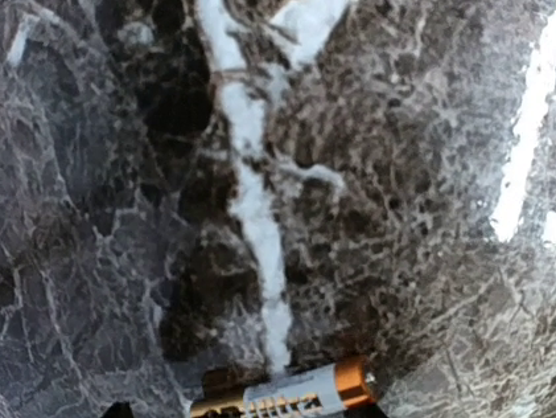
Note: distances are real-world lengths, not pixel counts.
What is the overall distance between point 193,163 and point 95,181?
21mm

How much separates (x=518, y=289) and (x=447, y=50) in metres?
0.05

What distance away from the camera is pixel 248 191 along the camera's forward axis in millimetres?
78

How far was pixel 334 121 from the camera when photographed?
71mm

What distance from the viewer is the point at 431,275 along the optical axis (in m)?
0.08

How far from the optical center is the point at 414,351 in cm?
8.9

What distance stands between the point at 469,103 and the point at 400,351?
0.05 meters

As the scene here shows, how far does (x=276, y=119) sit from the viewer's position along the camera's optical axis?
7.2 cm

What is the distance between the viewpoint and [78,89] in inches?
2.93

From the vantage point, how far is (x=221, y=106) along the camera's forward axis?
72mm

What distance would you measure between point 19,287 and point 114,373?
3.3 centimetres

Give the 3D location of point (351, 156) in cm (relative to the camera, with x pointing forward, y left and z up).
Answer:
(7.3, -1.2, 0.8)

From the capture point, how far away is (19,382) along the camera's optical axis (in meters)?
0.12

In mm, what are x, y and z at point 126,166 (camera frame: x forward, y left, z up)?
(80, 28, 8)

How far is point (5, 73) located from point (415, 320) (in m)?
0.09

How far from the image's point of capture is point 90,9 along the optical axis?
0.07m

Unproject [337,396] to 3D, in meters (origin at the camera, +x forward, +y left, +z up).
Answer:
(0.086, -0.013, -0.038)
